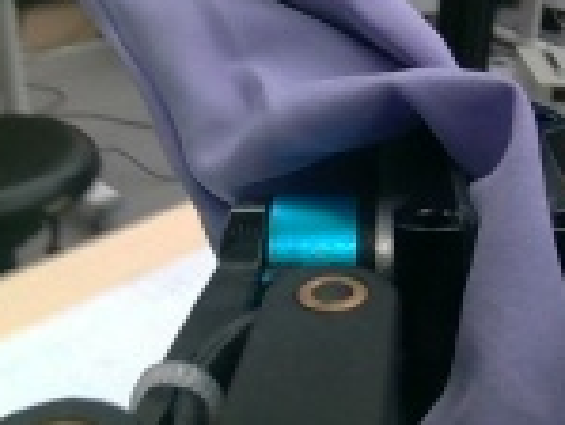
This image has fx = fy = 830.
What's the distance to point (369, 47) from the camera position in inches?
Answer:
4.6 inches
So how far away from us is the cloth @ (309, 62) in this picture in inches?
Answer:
4.6 inches
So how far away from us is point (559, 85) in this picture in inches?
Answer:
83.1 inches
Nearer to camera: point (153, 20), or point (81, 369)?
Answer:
point (153, 20)
